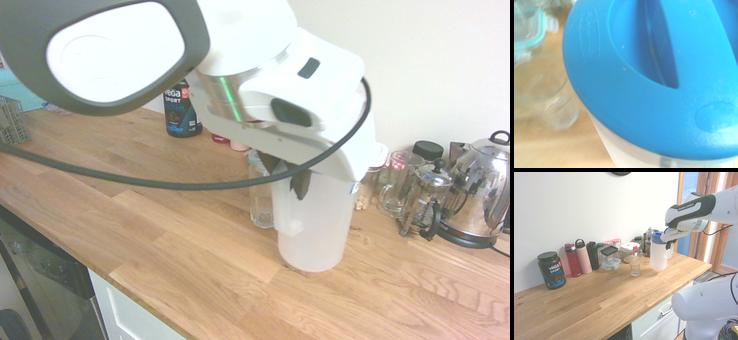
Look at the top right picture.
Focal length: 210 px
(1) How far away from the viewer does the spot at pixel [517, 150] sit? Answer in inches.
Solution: Around 14.7in.
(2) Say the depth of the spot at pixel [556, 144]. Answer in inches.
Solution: Around 15.2in.
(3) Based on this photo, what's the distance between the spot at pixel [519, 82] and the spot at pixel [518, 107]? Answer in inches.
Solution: Around 2.3in.
